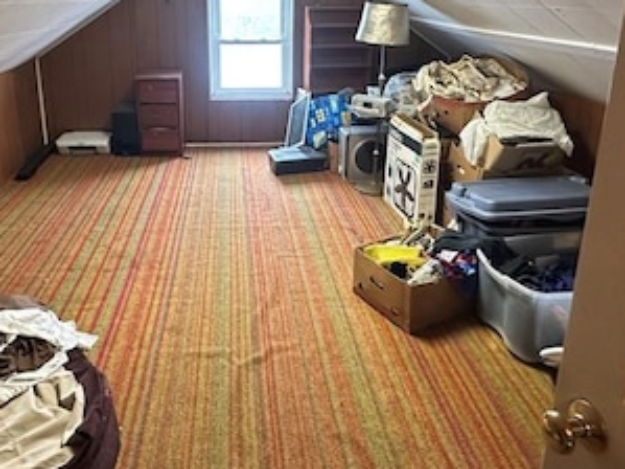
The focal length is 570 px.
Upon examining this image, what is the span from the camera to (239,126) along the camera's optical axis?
202 inches

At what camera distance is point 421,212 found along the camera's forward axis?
338cm

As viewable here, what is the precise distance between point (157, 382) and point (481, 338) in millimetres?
1307

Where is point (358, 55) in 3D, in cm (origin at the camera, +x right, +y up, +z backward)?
(39, 158, -486)

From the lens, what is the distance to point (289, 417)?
6.72ft

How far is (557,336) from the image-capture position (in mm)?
2232

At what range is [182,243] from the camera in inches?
127

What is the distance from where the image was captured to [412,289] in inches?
95.7

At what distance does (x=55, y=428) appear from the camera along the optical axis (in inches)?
70.2

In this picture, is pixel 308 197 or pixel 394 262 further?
pixel 308 197

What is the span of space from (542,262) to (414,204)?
0.99m

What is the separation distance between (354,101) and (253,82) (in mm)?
1353

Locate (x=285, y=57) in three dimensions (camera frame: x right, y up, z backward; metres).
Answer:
(-0.25, 1.62, -5.01)

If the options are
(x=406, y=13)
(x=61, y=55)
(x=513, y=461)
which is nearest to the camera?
(x=513, y=461)

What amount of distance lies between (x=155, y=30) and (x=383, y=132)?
2.22m

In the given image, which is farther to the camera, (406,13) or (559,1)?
(406,13)

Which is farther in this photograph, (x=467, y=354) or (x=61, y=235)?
(x=61, y=235)

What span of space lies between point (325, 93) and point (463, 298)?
2.79 meters

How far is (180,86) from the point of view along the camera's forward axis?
15.2 ft

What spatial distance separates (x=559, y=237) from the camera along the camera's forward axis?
261 cm

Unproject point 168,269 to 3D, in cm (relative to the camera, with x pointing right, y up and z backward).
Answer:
(-75, -16, -295)

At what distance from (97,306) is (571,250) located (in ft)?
6.93

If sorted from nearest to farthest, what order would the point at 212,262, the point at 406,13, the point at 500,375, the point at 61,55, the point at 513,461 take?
the point at 513,461
the point at 500,375
the point at 212,262
the point at 406,13
the point at 61,55
